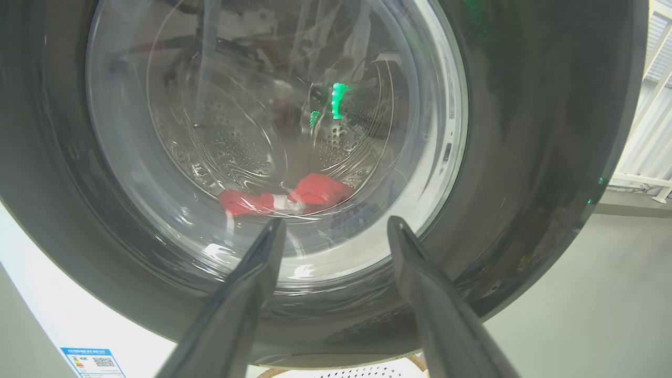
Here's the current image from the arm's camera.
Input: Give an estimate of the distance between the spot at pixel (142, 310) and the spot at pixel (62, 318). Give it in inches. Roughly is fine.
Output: 6
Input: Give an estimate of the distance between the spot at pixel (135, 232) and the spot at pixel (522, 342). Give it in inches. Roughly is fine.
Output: 34
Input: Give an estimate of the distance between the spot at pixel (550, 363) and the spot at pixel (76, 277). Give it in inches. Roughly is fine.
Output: 37
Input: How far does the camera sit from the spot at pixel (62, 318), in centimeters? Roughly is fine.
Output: 33
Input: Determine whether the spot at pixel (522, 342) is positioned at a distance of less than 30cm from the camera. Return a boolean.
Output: False
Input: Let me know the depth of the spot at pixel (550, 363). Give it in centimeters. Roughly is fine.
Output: 61
